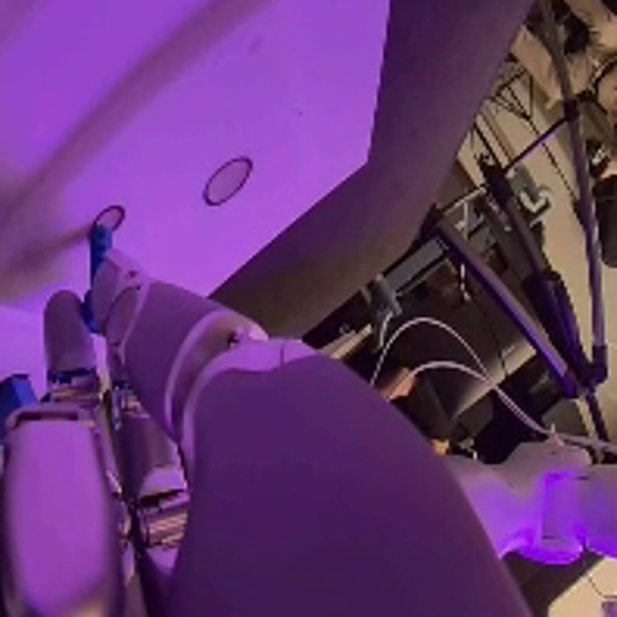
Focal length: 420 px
The 3D distance between the surface at [565, 543] and the surface at [428, 1] comes to 47.7 centimeters.
Seen from the camera, the surface at [334, 157] lies at a depth of 23.2 centimeters.
From the camera's viewpoint, the farther of the surface at [378, 107] and the surface at [300, 51] is the surface at [378, 107].
Checking the surface at [428, 1] against the surface at [565, 543], the one with less depth is the surface at [428, 1].
When the surface at [543, 200] and the surface at [531, 528] are compared by camera distance, the farther is the surface at [543, 200].
